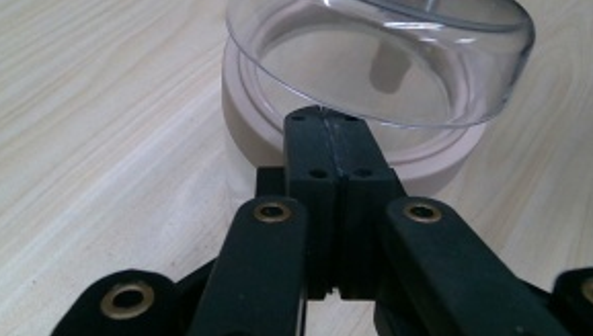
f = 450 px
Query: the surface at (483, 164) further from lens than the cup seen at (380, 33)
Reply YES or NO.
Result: YES
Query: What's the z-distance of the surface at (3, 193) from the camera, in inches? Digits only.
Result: 7.6
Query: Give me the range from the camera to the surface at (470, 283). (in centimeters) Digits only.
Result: 6.0
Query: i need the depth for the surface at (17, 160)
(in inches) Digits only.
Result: 8.0
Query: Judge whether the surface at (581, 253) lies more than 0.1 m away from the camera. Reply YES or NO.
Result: YES
